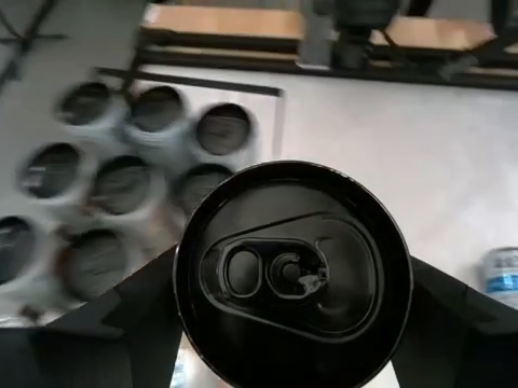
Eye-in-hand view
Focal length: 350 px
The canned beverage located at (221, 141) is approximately 6 cm in width.
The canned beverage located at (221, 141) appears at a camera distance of 29 cm.
